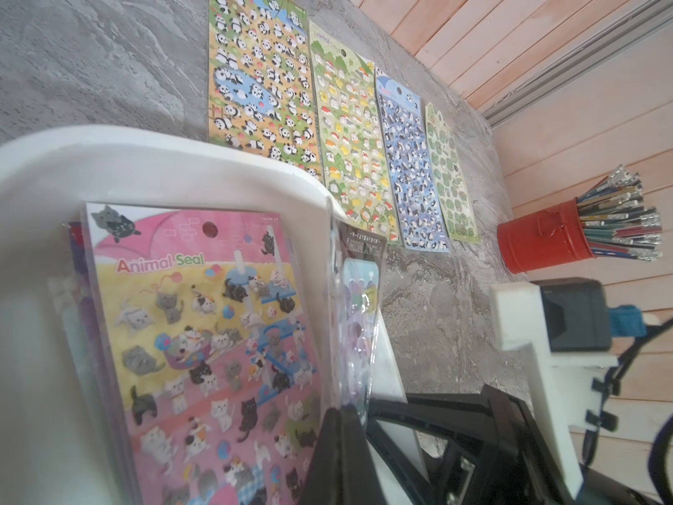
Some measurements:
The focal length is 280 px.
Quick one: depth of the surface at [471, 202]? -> It's 0.450 m away.
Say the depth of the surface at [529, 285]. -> 0.133 m, roughly.
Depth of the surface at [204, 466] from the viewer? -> The surface at [204, 466] sits about 0.123 m away.
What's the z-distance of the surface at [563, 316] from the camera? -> Approximately 0.121 m.
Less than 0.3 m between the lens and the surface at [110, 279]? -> yes
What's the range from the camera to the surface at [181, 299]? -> That's 0.133 m.
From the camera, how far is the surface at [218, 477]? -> Its depth is about 0.124 m.
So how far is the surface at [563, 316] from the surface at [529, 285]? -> 0.018 m
